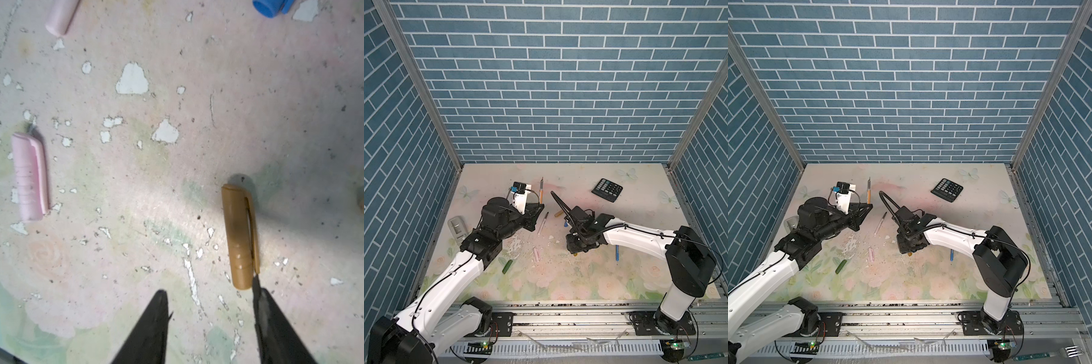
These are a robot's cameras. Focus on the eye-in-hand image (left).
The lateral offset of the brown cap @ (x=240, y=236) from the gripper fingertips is 2.0 cm to the right.
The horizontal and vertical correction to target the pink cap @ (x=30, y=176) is 12.0 cm to the left and 1.5 cm up.
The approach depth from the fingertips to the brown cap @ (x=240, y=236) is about 3.9 cm.
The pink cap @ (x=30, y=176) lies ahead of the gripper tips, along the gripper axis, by 7.7 cm.
